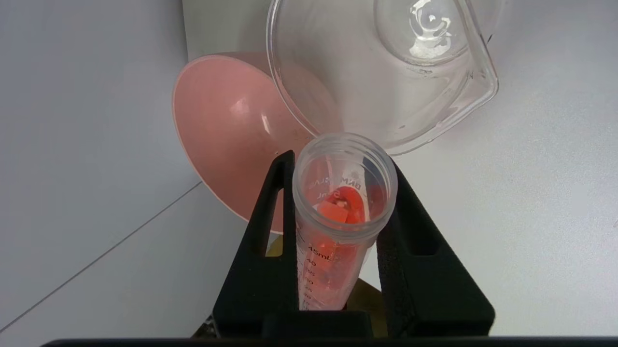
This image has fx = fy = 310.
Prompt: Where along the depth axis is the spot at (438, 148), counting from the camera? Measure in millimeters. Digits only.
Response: 232

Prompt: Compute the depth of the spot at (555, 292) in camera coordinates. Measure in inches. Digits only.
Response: 9.6

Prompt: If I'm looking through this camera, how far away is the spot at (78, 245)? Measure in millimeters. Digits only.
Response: 313

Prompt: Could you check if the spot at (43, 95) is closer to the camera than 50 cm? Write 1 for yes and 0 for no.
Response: 1

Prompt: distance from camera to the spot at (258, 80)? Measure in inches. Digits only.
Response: 9.8

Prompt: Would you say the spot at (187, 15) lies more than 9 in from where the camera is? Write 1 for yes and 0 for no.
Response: 1

